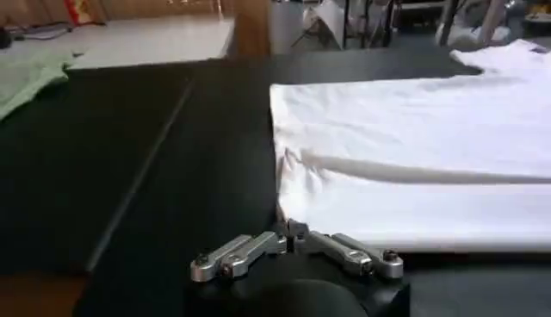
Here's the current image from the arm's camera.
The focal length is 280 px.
[INFO] estimated depth of the T-shirt located at (413, 164): 12 in
[INFO] camera range to the spot at (39, 158): 15 in
[INFO] the spot at (112, 78) depth beyond the spot at (145, 254): 14 in
[INFO] distance between the spot at (145, 254) and the T-shirt located at (413, 164): 11 in
[INFO] the spot at (393, 226) depth value: 9 in
[INFO] the spot at (502, 108) to the spot at (112, 78) straight line: 27 in
[INFO] direct distance the spot at (457, 28)–the spot at (393, 226): 125 in
[INFO] the spot at (502, 108) depth value: 15 in
